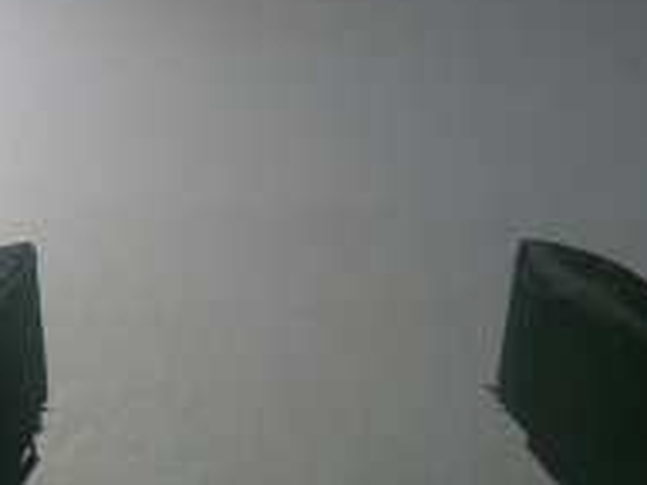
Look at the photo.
How far does the camera sit from the spot at [267, 109]? Tell me briefly.
Roughly 18.3 cm.

I'd like the distance from the camera to the spot at [561, 294]. Tell me briefly.
Maybe 8.9 cm.

Now determine: the spot at [604, 139] or the spot at [456, 476], which is farther from the camera? Answer in a sentence.
That's the spot at [604, 139].

